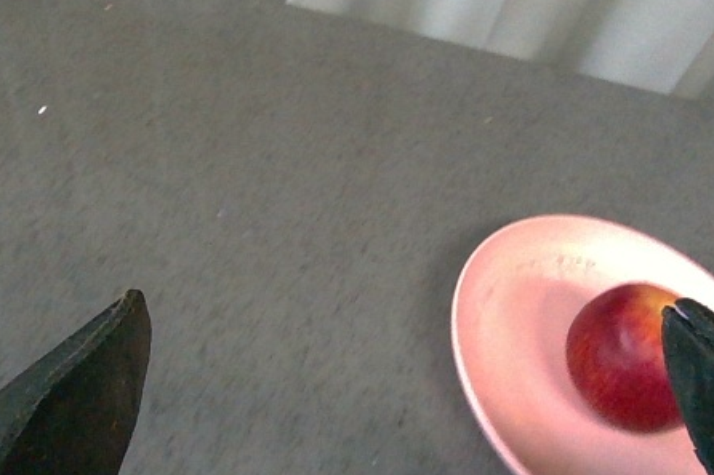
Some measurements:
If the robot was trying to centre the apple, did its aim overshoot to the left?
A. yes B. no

A.

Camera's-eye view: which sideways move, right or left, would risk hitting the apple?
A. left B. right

B.

